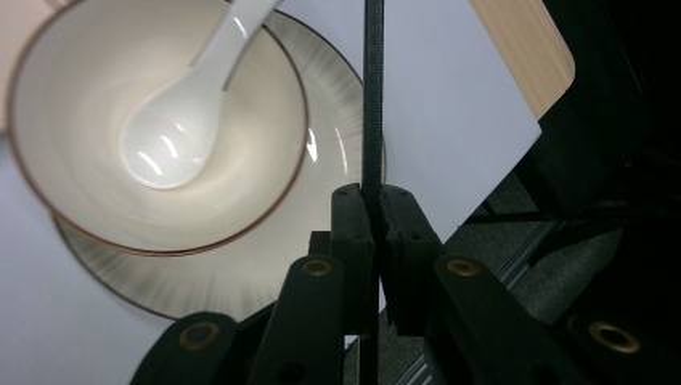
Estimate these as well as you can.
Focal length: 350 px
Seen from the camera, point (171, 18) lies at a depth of 15 cm.
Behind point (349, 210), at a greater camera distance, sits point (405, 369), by 93 cm.
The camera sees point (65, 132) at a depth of 15 cm.
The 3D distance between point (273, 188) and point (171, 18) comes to 9 cm.
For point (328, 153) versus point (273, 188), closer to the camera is point (273, 188).
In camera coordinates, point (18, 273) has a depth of 19 cm.
